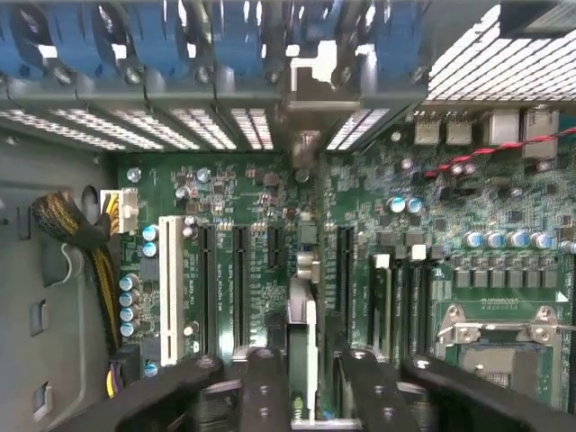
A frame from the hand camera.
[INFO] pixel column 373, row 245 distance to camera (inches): 8
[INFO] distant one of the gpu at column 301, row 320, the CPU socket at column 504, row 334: CPU socket
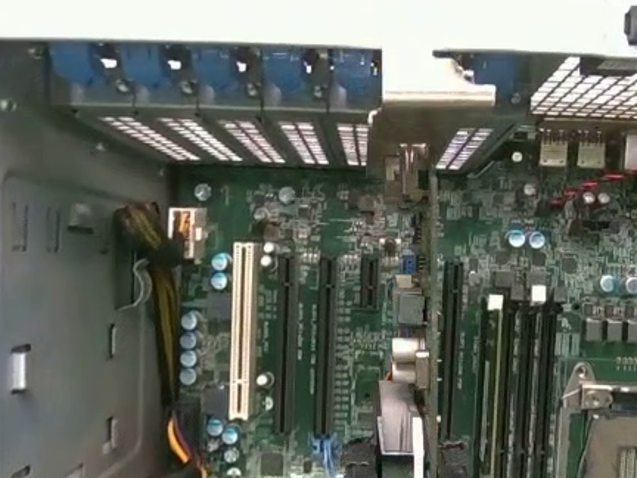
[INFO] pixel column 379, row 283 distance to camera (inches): 11
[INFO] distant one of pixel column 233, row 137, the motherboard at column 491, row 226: motherboard at column 491, row 226
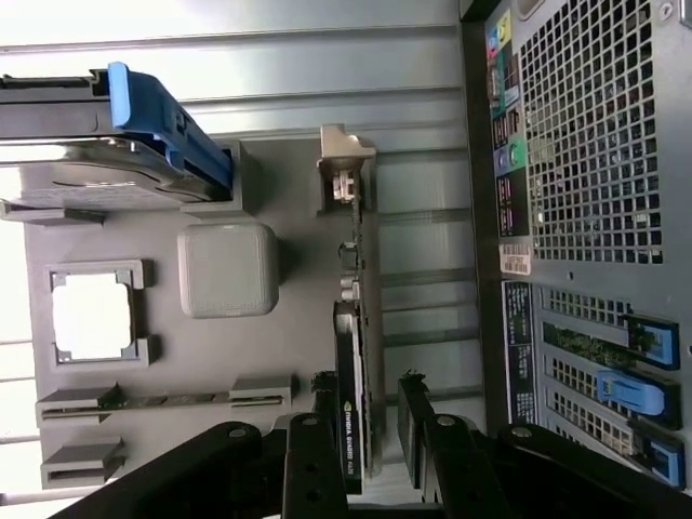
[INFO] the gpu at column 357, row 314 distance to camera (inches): 8
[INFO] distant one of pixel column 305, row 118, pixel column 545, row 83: pixel column 305, row 118
